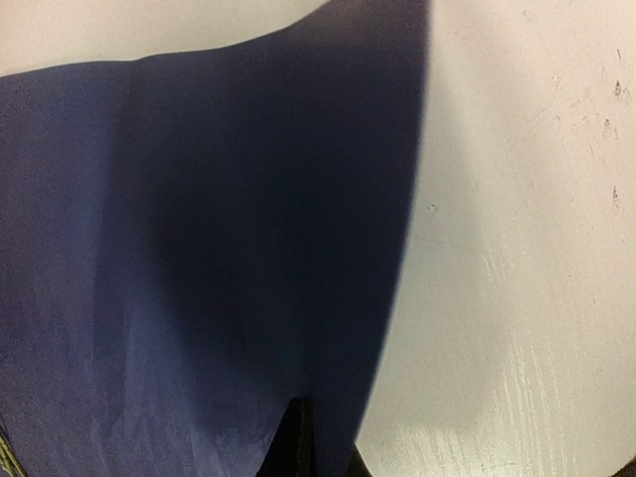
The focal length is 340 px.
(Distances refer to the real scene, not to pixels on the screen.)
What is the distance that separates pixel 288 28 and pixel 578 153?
92mm

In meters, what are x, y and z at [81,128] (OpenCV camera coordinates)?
(-0.089, -0.043, 0.108)

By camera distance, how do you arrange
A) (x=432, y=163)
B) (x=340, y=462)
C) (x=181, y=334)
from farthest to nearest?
(x=181, y=334), (x=432, y=163), (x=340, y=462)

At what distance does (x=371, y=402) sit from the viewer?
94 mm

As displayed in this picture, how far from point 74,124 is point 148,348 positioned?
0.092 m

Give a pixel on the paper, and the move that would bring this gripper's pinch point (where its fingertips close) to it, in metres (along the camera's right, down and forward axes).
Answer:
(150, 249), offset (-0.055, -0.048, 0.010)

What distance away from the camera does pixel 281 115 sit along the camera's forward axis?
0.091 metres

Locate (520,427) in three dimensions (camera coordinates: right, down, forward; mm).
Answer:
(67, 61, 84)

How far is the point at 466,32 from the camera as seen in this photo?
78 mm

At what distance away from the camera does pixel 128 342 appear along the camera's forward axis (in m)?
0.110

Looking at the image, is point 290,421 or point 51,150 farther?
point 51,150

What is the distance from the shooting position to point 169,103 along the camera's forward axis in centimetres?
9.9

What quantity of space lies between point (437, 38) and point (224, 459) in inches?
6.13

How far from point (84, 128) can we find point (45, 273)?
65 millimetres

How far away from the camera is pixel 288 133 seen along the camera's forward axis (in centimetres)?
9.2

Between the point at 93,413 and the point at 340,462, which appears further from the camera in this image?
the point at 93,413

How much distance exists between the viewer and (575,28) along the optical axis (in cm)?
6.9

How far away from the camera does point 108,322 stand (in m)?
0.111
